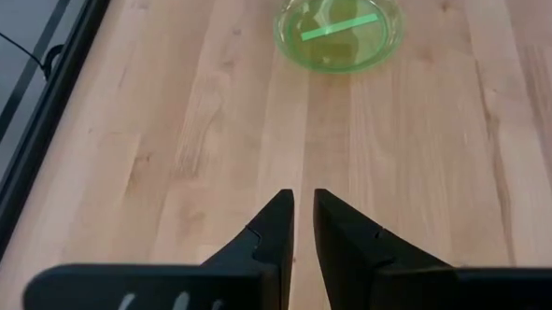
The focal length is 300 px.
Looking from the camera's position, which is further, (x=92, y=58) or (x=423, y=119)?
(x=92, y=58)

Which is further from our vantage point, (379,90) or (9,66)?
(9,66)

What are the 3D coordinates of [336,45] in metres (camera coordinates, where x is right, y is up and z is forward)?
(0.075, 0.136, 0.374)

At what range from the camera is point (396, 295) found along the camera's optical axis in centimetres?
4.8

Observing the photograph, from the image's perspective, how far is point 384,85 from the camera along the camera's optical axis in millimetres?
346

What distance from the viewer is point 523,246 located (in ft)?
0.885

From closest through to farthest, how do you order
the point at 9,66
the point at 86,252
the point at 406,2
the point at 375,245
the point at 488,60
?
the point at 375,245
the point at 86,252
the point at 488,60
the point at 406,2
the point at 9,66

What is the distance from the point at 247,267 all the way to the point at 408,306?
0.092 ft

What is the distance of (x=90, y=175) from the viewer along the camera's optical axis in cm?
33.5

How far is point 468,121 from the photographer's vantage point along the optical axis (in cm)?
32.0

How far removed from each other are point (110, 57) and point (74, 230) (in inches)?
8.90

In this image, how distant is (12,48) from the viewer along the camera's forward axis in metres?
1.669

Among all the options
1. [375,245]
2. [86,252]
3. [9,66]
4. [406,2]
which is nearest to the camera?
[375,245]

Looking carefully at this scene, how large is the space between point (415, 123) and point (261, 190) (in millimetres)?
179

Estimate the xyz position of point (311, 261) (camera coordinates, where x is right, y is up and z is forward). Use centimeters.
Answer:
(3.3, -10.0, 28.2)

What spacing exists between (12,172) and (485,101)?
522 millimetres

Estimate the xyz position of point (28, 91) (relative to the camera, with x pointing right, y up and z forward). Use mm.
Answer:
(-1279, 326, 1542)

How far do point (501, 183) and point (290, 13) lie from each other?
12.34 inches

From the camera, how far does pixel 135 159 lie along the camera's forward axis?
1.110 feet

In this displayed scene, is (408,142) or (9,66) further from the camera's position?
(9,66)

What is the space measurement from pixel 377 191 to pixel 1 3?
2.519 m

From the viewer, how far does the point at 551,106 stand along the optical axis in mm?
318

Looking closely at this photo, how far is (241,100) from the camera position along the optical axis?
35.6cm
